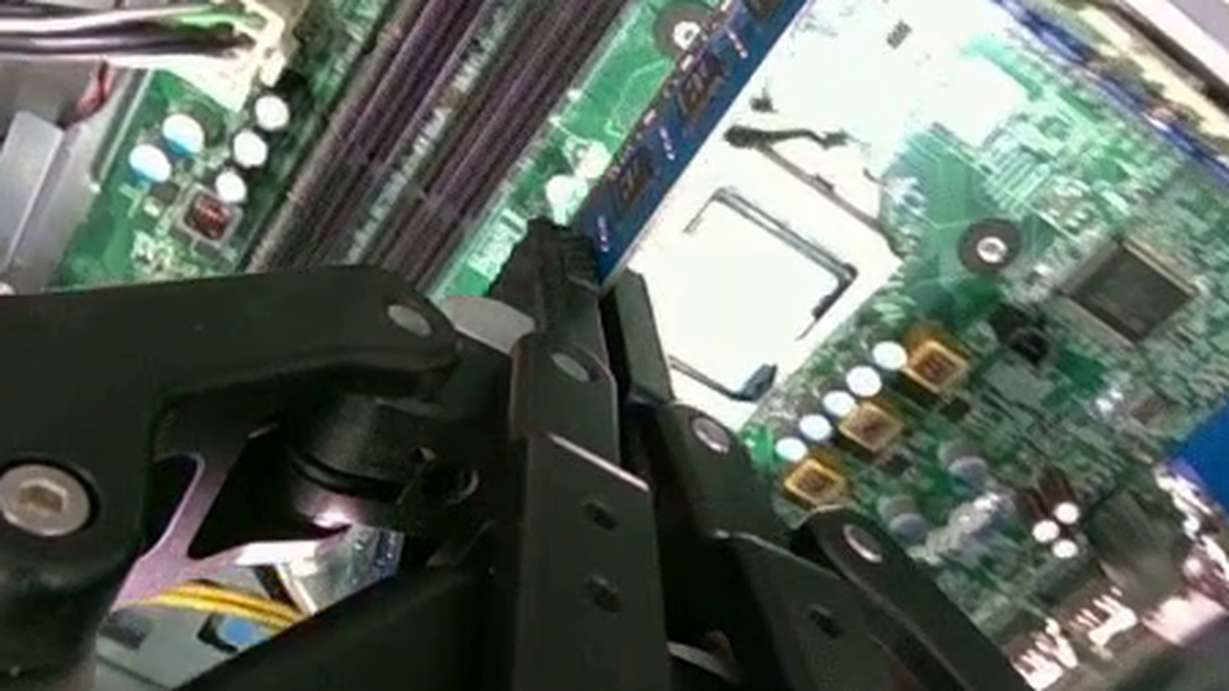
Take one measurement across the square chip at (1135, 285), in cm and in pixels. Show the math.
Real size ~ 1.5 cm
Edges: (1105, 324), (1153, 262)
Size in the image = sqrt((1153 - 1105)**2 + (324 - 262)**2) = 78 px
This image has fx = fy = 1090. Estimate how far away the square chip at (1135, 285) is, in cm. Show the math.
Distance from the camera = focal length * real size / size in the image = 1090 * 1.5 / 78 = 21.0 cm
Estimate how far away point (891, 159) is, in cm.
20.6
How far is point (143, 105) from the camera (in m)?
0.21
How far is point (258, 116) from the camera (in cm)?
19.8
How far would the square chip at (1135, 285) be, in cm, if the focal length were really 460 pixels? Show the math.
Distance from the camera = focal length * real size / size in the image = 460 * 1.5 / 78 = 8.8 cm
